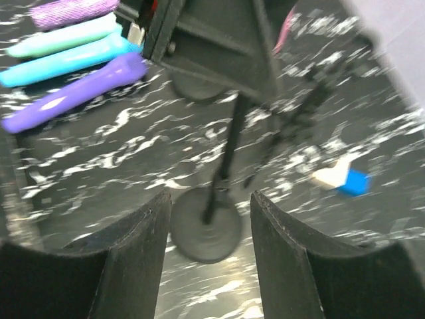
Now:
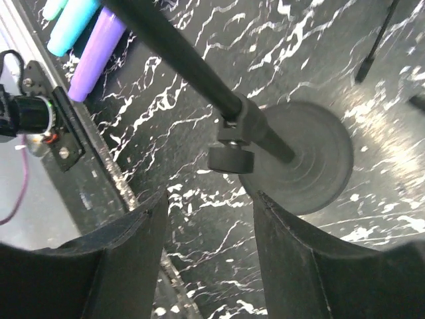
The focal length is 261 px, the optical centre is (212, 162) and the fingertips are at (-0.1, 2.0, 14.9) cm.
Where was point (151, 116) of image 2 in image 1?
[88, 169]
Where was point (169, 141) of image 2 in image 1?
[100, 194]
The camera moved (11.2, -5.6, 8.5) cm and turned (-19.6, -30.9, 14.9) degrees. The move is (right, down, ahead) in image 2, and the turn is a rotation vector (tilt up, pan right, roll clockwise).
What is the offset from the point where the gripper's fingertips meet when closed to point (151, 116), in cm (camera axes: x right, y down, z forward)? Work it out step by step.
Same point in image 1: (88, 169)
Lens distortion: small
With the camera's turn undone = (88, 169) rotated by (19.6, 30.9, -14.9) degrees = (229, 92)
Shift in x = 229 - 151 = 78 px
Pixels from centre = 229 - 212 = 17 px
Depth = (focal length * move right - pixels from centre * move ahead) / shift = (261 * 11.2 - 17 * 8.5) / 78 = (2923.2 - 144.5) / 78 = 2778.7 / 78 = 35.6 cm
Right of the camera = (x - centre x) * depth / focal length = (151 - 212) * 35.6 / 261 = -8.3 cm
Down from the camera = (y - centre y) * depth / focal length = (116 - 162) * 35.6 / 261 = -6.3 cm
From the fingertips = (right, down, depth) - fingertips = (-8.3, -6.3, 35.6) - (-0.1, 2.0, 14.9) = (-8.2, -8.3, 20.7) cm
Between the fingers? no
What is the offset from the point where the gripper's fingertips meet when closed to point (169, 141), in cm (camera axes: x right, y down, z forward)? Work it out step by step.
Same point in image 1: (100, 194)
Lens distortion: small
With the camera's turn undone = (100, 194) rotated by (19.6, 30.9, -14.9) degrees = (246, 111)
Shift in x = 246 - 169 = 77 px
Pixels from centre = 246 - 212 = 34 px
Depth = (focal length * move right - pixels from centre * move ahead) / shift = (261 * 11.2 - 34 * 8.5) / 77 = (2923.2 - 289) / 77 = 2634.2 / 77 = 34.2 cm
Right of the camera = (x - centre x) * depth / focal length = (169 - 212) * 34.2 / 261 = -5.6 cm
Down from the camera = (y - centre y) * depth / focal length = (141 - 162) * 34.2 / 261 = -2.8 cm
From the fingertips = (right, down, depth) - fingertips = (-5.6, -2.8, 34.2) - (-0.1, 2.0, 14.9) = (-5.5, -4.8, 19.3) cm
Between the fingers? no
